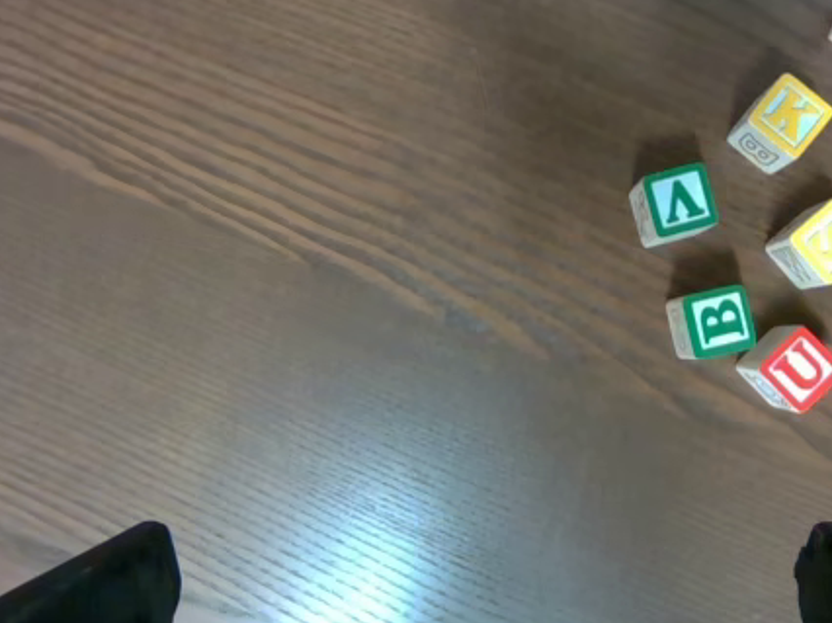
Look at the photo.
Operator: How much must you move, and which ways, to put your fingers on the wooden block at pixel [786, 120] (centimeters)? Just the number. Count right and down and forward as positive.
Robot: (14, -3, 24)
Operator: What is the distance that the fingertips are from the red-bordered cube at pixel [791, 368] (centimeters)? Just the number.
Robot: 25
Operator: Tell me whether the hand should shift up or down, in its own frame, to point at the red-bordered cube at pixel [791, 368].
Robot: down
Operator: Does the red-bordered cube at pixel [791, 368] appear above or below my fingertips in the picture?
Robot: above
